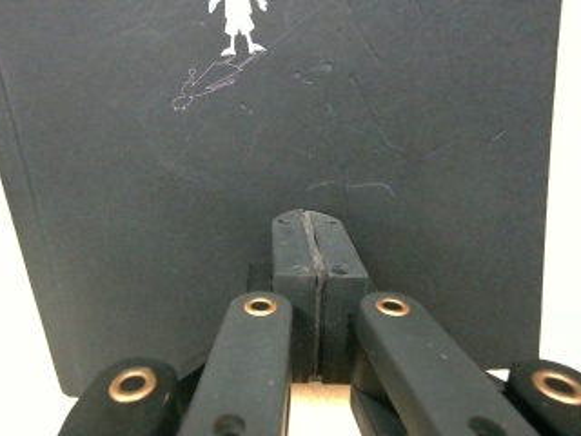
Query: Quick one: depth of the dark cover at pixel x=247, y=137 (centimeters)? Roughly is fine. Spell it out.
Result: ten centimetres
Query: How distant is the spot at x=496, y=240 from the dark cover at pixel x=247, y=137 (centimeters)? Roughly is fine. Spell it out.
Result: seven centimetres
Query: What distance separates the spot at x=496, y=240 from the camera (centimeters)? Roughly is fine. Spell it out.
Result: eleven centimetres
Query: I'd like to know the distance between the spot at x=496, y=253 and the spot at x=313, y=75. I need it in centimeters. Roughly is fine. Spell it out.
Result: seven centimetres
Query: For the log: distance between the spot at x=398, y=115 and the spot at x=242, y=313 (centimeters)? Roughly is fine. Spell it out.
Result: six centimetres
Query: From where this photo was taken, how far away is the spot at x=496, y=253 (centimeters)? Roughly is fine. Spell it out.
Result: eleven centimetres
Query: The spot at x=313, y=75 closer than 4 centimetres to the lens?
Result: no
Query: Is the camera closer to the spot at x=186, y=215 than to the spot at x=242, y=313?
Result: no
